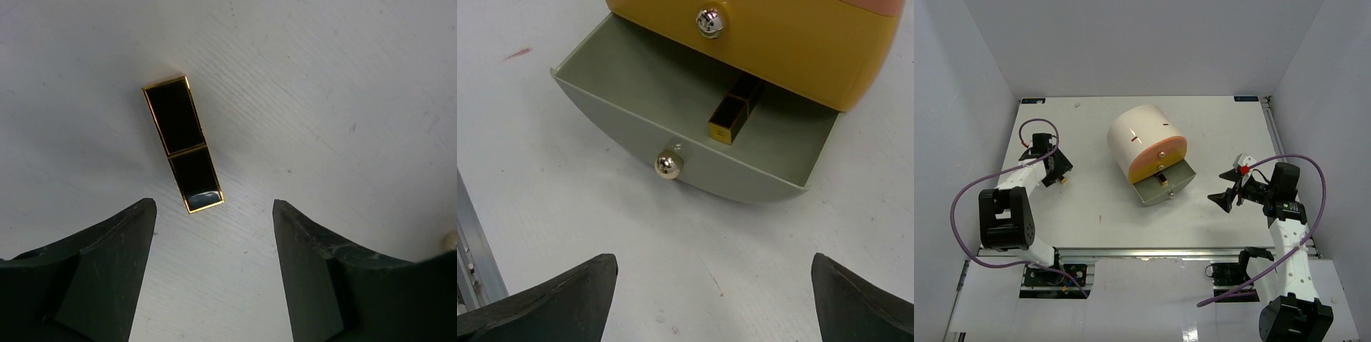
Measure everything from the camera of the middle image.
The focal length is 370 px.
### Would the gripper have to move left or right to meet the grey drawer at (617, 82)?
Left

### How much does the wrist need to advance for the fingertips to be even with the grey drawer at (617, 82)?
Roughly 22.3 cm

